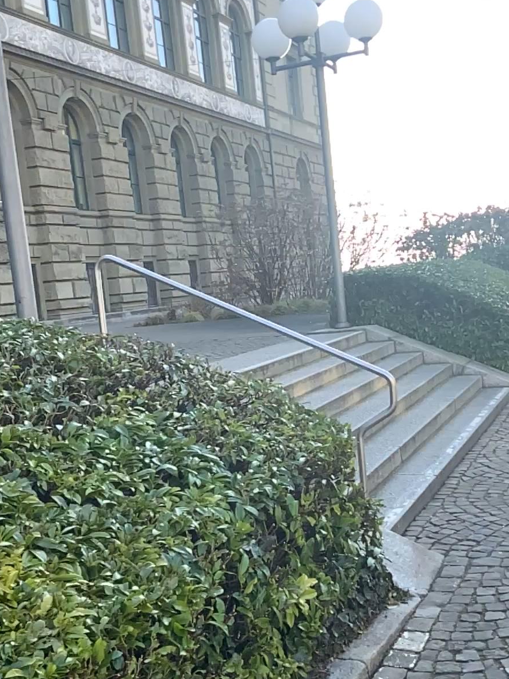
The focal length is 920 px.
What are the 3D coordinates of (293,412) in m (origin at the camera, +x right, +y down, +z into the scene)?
(0.18, 0.34, 4.26)

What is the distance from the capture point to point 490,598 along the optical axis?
4.25 metres

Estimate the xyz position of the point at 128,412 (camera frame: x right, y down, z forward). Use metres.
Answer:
(-0.48, 0.28, 3.54)

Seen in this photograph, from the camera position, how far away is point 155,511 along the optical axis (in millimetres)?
2901

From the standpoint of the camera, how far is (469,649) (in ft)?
12.2

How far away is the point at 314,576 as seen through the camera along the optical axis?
3518 millimetres

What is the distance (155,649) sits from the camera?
242 cm

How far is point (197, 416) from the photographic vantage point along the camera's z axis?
3.79 m

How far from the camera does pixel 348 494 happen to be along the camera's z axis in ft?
13.7

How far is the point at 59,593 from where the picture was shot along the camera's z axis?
2284mm

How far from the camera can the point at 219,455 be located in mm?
3554

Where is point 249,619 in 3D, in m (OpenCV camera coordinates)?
(-0.02, 0.92, 2.99)
